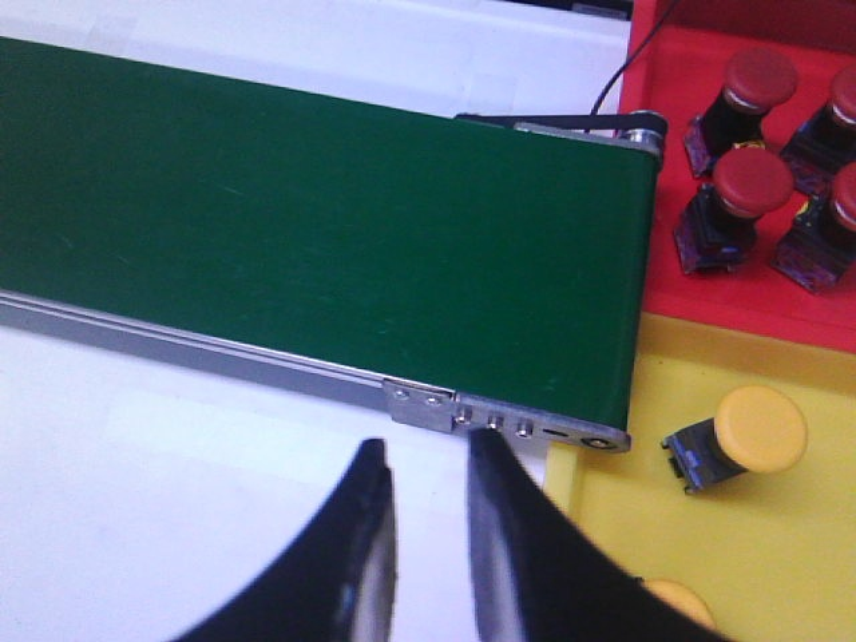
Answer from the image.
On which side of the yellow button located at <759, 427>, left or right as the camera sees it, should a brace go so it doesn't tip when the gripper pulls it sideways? Left
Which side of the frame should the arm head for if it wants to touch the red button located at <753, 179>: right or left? Right
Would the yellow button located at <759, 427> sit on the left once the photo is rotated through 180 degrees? Yes
